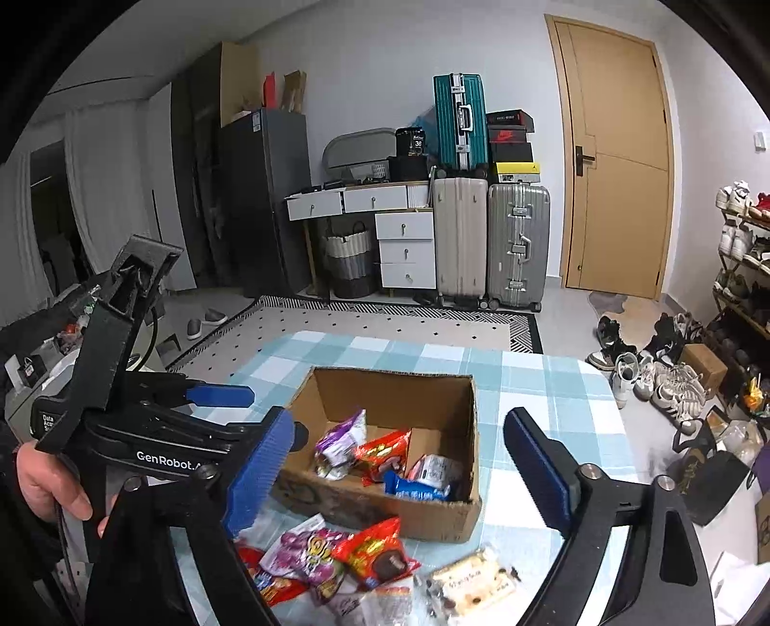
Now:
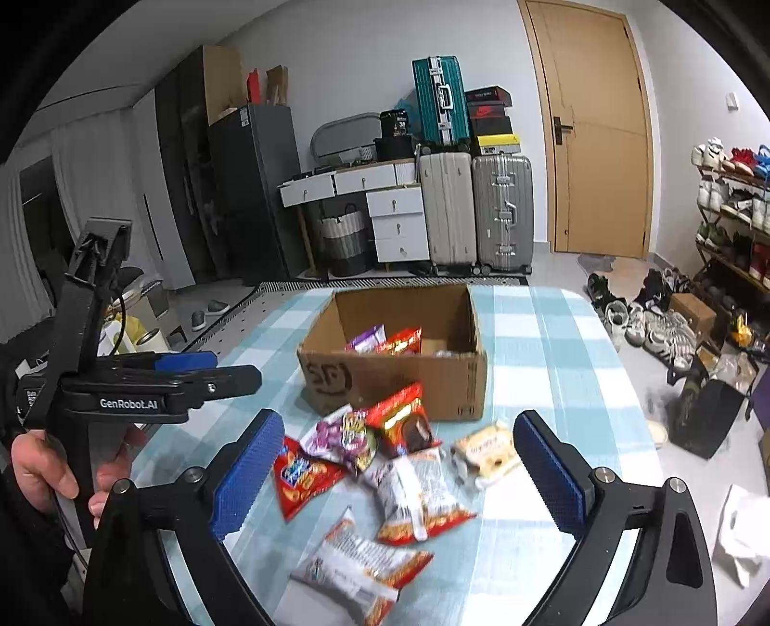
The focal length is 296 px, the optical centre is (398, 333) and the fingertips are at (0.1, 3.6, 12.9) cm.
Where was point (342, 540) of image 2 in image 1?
out of view
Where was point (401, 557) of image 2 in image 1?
out of view
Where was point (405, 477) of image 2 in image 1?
[370, 620]
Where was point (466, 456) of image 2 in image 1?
[442, 591]
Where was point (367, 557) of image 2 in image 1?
out of view
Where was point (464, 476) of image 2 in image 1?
[437, 610]
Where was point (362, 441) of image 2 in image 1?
[327, 570]
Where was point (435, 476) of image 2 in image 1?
[404, 614]
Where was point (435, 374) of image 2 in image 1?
[417, 512]
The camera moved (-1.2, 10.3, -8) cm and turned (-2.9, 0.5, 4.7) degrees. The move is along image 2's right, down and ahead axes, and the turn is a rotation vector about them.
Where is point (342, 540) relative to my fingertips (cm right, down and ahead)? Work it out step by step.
Match in image 1: out of view, so can't triangulate
Depth by eye ≈ 20.2 cm
Right of the camera ≈ -4.7 cm
Down from the camera ≈ 17.6 cm
From the fingertips = (right, down, depth) − fingertips = (-4.7, 17.6, 20.2) − (0.1, 3.6, 12.9) = (-4.8, 14.0, 7.3) cm
Between the fingers? no
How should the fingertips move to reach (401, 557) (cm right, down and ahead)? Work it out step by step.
Match in image 1: out of view, so can't triangulate
Depth by eye ≈ 19.2 cm
Right of the camera ≈ 0.3 cm
Down from the camera ≈ 18.5 cm
From the fingertips = (right, down, depth) − fingertips = (0.3, 18.5, 19.2) − (0.1, 3.6, 12.9) = (0.2, 14.9, 6.3) cm
Between the fingers? no
